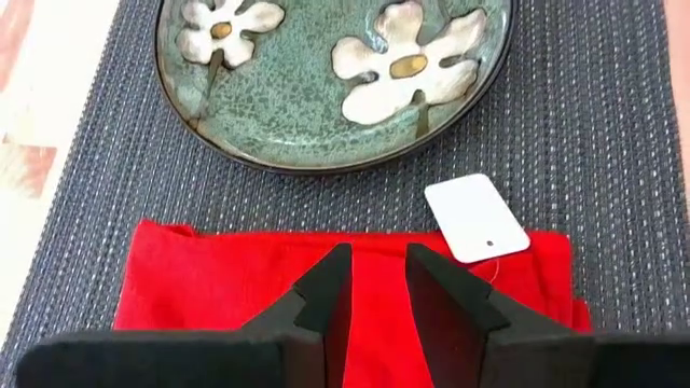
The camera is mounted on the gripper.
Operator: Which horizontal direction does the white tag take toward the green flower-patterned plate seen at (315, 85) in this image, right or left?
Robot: Left.
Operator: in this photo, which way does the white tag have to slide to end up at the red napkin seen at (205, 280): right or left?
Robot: Left.
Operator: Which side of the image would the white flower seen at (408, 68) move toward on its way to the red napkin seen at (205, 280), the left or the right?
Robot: Left.
